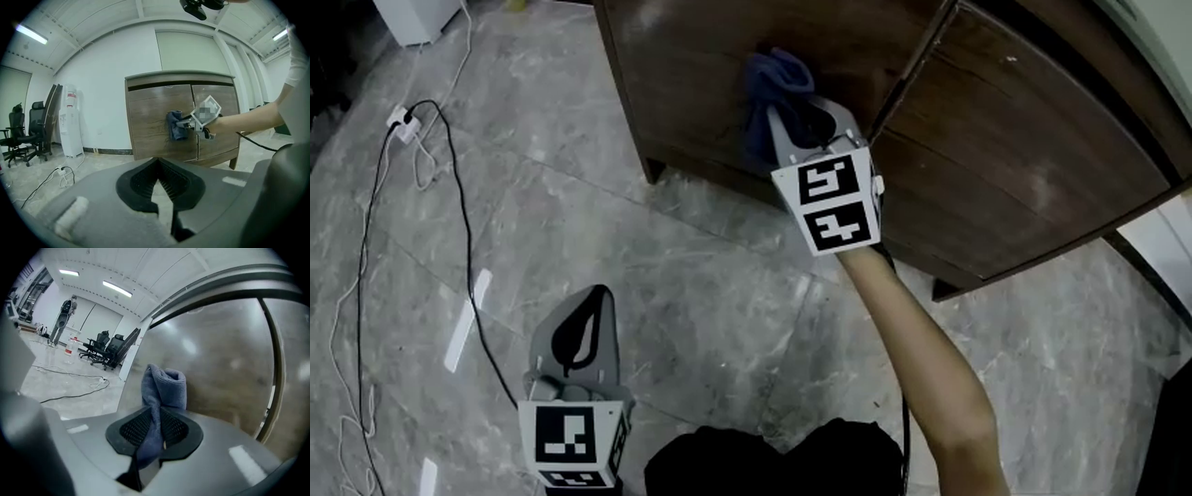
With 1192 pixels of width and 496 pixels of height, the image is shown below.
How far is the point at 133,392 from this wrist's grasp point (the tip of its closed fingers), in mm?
134

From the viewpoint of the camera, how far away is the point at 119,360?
2.195 metres

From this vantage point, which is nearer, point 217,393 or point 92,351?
point 217,393

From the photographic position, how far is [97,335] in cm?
244.7

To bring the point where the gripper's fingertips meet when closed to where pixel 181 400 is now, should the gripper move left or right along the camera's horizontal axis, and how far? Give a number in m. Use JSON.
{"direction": "right", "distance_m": 0.039}

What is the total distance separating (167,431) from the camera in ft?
0.263

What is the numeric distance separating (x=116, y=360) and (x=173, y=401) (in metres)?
2.512

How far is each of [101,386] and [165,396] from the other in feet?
3.555

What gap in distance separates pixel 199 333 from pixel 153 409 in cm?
13.8

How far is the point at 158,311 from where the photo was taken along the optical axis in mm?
257

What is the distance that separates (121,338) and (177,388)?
2.379 meters

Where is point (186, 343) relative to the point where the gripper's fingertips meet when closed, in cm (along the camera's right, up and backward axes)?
(5.5, 10.0, -0.9)

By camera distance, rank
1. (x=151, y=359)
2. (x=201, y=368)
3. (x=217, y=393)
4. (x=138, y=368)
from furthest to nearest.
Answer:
(x=138, y=368) → (x=151, y=359) → (x=201, y=368) → (x=217, y=393)

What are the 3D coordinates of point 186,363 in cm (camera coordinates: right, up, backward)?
(4.2, 1.2, -10.6)

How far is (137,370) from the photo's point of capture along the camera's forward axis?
0.243 meters

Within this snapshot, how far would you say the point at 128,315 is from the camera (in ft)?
9.319

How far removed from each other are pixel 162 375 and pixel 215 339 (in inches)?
3.51

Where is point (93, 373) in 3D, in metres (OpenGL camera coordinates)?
(-1.163, -0.051, -1.037)

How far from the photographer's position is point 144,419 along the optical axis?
82 mm

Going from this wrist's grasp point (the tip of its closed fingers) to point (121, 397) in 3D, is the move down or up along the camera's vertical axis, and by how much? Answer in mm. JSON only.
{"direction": "down", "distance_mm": 69}

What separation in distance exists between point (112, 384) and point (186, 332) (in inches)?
50.08

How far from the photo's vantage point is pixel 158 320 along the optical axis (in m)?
0.245

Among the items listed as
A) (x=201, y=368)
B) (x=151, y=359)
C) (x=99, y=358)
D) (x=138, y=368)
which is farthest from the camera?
(x=99, y=358)

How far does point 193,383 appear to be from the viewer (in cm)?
8.8

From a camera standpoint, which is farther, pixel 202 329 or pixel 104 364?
pixel 104 364

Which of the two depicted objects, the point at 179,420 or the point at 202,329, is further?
the point at 202,329

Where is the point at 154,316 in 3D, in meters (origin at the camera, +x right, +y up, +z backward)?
(-0.017, 0.256, -0.291)
